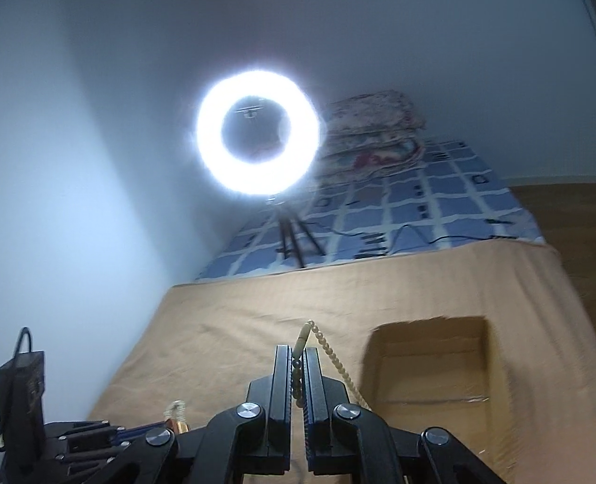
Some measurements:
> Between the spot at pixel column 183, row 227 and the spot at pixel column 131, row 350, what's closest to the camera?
The spot at pixel column 131, row 350.
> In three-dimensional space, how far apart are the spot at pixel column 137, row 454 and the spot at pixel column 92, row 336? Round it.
~71 centimetres.
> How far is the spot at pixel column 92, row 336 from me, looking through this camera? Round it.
~55 centimetres.
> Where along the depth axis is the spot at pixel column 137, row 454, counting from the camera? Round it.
~5 centimetres.
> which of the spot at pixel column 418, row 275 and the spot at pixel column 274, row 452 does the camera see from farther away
The spot at pixel column 418, row 275.
